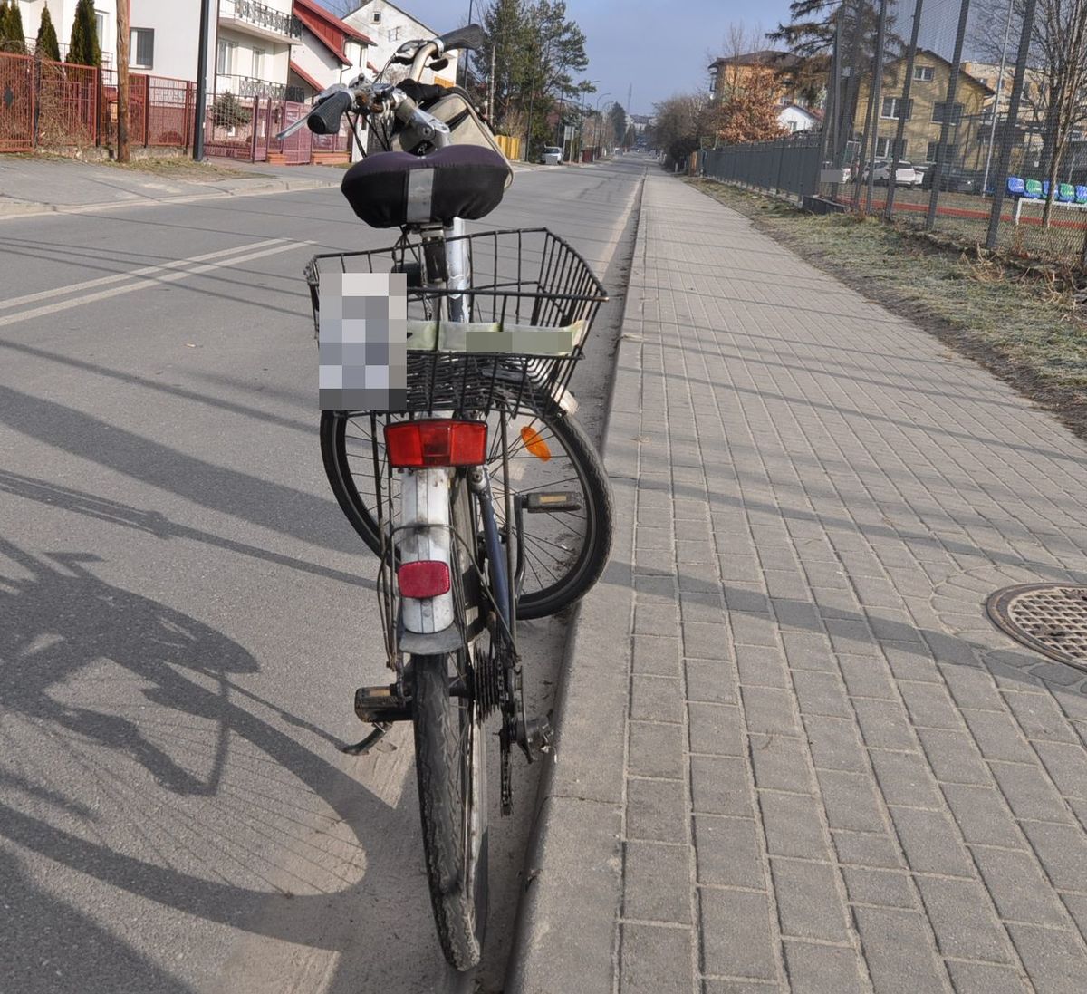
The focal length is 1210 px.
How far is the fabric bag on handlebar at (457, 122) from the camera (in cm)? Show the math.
Edge pixels: (390, 142), (504, 157)
Real size ≈ 29.3 cm
Size in the image = √((504 - 390)² + (157 - 142)²) = 115 px
Depth = focal length · real size / size in the image = 1210 · 29.3 / 115 = 308.3 cm
